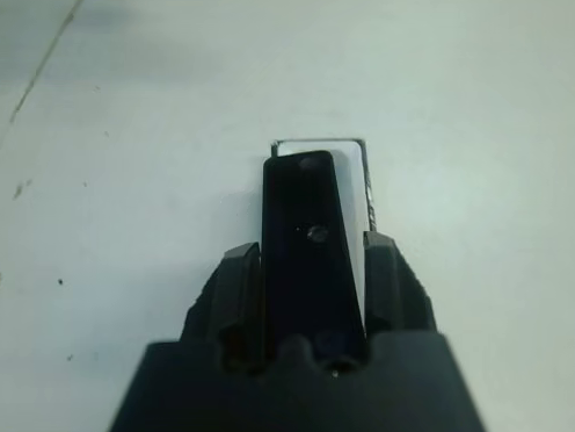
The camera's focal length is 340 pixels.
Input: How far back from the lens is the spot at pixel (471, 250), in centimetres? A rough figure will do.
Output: Around 18 cm
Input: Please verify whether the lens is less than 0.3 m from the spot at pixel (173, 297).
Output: Yep
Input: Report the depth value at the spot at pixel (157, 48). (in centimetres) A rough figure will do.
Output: Around 24 cm
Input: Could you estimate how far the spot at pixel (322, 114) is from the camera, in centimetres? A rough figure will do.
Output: Around 22 cm
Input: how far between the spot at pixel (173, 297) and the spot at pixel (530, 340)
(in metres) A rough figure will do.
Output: Around 0.18 m
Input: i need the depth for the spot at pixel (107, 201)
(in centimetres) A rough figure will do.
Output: Around 19 cm
